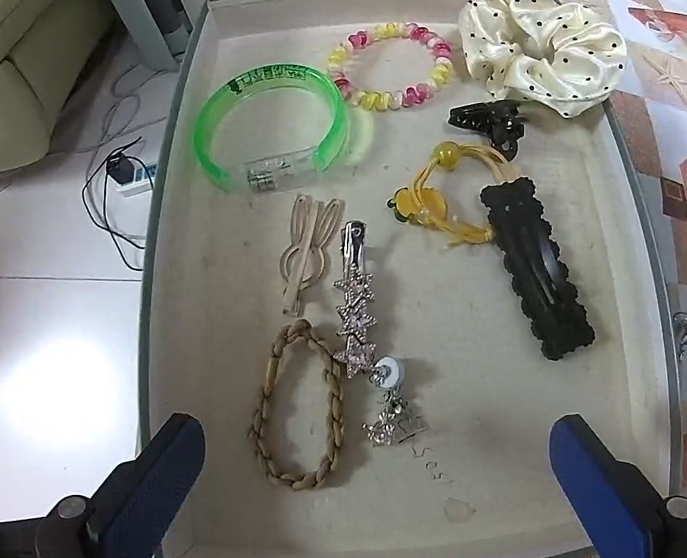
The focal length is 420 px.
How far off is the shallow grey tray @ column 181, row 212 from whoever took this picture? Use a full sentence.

The shallow grey tray @ column 181, row 212 appears at a camera distance of 18.0 cm.

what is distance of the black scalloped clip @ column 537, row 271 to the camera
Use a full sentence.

Along the camera's viewing axis, the black scalloped clip @ column 537, row 271 is 16.6 cm out.

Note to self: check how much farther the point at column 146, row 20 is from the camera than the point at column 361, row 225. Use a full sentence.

Along the depth axis, the point at column 146, row 20 lies beyond the point at column 361, row 225 by 60.4 cm.

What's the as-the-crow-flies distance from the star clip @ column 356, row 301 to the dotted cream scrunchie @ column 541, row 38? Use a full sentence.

A string stretched from the star clip @ column 356, row 301 to the dotted cream scrunchie @ column 541, row 38 would measure 16.1 cm.

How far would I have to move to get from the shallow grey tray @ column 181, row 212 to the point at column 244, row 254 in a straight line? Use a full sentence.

The shallow grey tray @ column 181, row 212 and the point at column 244, row 254 are 3.5 cm apart.

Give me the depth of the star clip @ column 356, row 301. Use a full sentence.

From the viewpoint of this photo, the star clip @ column 356, row 301 is 17.2 cm away.

